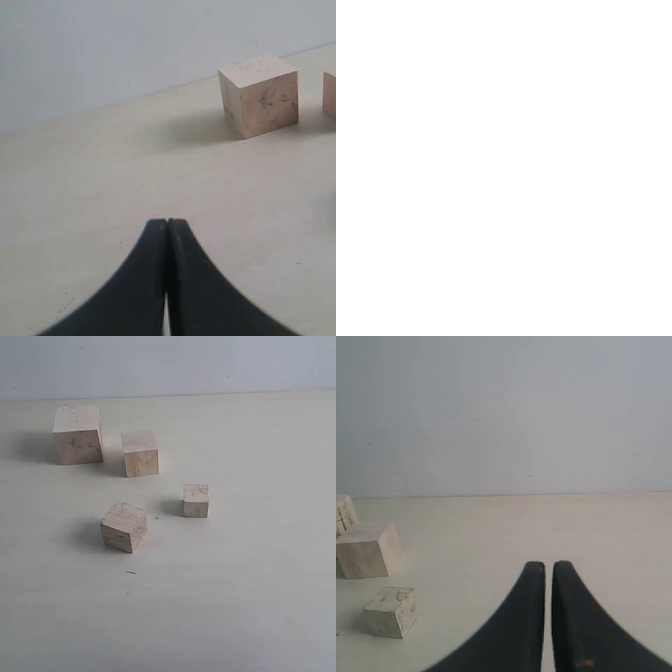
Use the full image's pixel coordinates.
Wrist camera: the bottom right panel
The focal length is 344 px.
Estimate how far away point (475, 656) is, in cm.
6.5
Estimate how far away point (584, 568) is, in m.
0.479
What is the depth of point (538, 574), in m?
0.104
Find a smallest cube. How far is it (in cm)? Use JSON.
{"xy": [391, 612], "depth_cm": 36.9}
